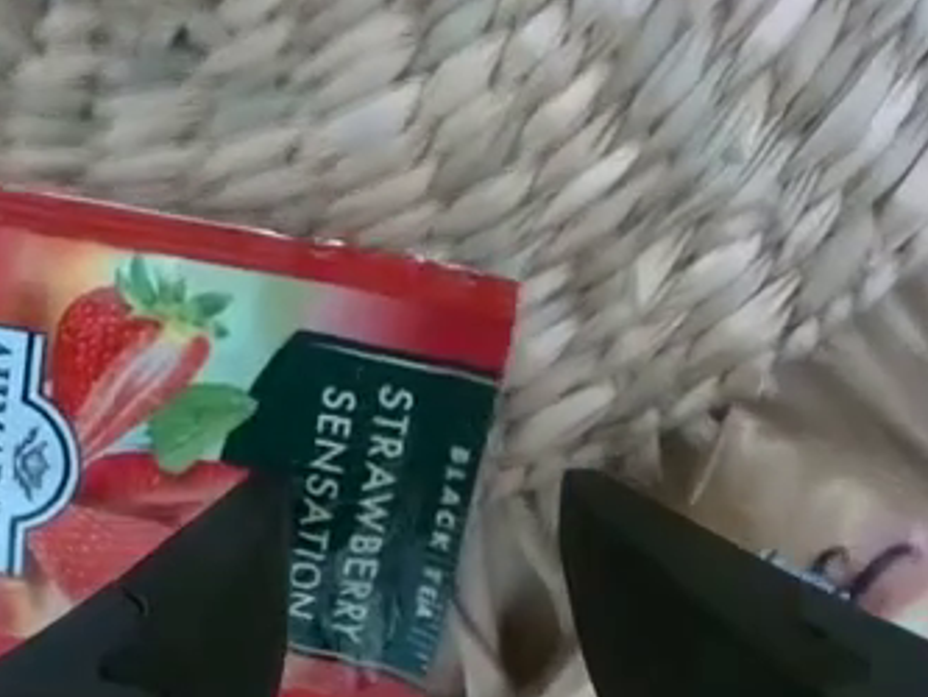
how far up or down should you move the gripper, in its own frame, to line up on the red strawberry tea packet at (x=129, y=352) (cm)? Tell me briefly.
Move 1.9 cm up.
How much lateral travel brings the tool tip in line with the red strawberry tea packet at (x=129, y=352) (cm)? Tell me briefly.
Probably 3.4 cm left.
